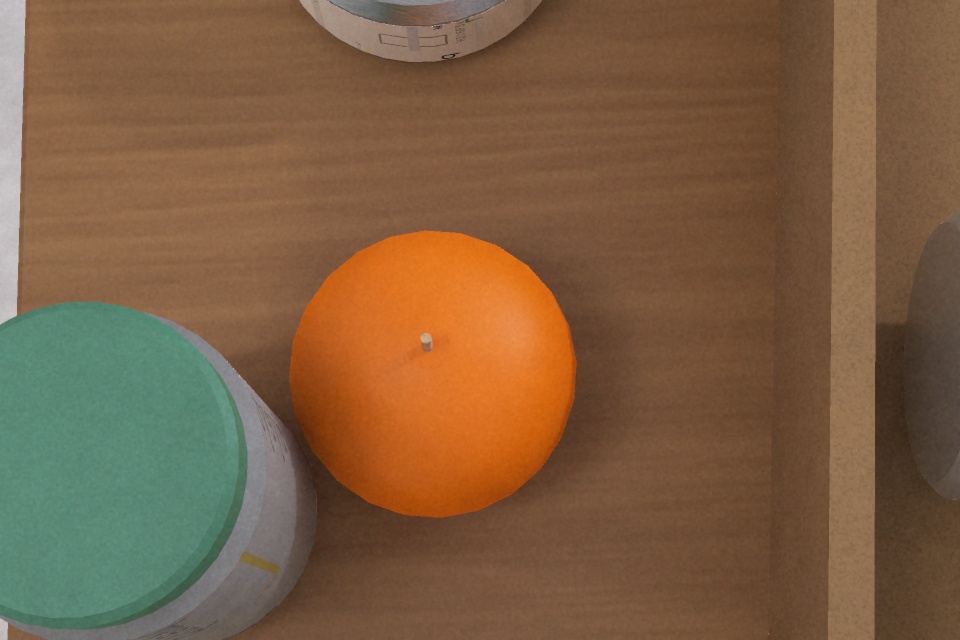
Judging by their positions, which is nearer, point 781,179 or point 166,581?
point 166,581

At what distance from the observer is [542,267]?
0.431 m

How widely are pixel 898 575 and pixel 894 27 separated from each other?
0.158 meters

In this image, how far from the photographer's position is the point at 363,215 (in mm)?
435

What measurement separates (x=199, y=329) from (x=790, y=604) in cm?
17.8

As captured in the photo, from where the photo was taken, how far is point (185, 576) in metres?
0.296

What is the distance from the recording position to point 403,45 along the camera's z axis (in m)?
0.429

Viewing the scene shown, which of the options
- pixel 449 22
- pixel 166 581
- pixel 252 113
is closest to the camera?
pixel 166 581

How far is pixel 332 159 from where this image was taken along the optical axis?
43.9 centimetres

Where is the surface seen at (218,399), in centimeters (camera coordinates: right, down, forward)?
(-5.2, 1.6, 30.2)

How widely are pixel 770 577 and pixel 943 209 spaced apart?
0.116 meters

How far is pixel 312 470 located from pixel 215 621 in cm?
7.6

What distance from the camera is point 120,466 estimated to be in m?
0.299

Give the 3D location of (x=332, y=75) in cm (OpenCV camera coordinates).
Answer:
(-4.3, -7.2, 44.5)

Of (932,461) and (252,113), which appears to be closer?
(932,461)

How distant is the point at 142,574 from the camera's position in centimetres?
29.5

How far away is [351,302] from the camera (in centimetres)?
36.6

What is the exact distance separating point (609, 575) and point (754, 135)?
0.438 feet

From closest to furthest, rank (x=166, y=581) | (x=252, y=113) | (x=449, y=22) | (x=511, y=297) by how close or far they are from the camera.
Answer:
(x=166, y=581) → (x=511, y=297) → (x=449, y=22) → (x=252, y=113)

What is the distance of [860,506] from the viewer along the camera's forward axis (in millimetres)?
341

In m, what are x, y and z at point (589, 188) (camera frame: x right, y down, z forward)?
(0.032, -0.038, 0.436)

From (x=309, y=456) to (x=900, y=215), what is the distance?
0.180 meters

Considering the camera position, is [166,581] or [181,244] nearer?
[166,581]
